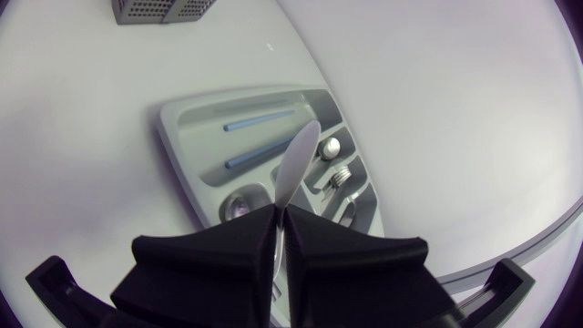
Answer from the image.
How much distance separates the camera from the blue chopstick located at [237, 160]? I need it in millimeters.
228 mm
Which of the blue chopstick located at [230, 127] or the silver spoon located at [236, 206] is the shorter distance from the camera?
The silver spoon
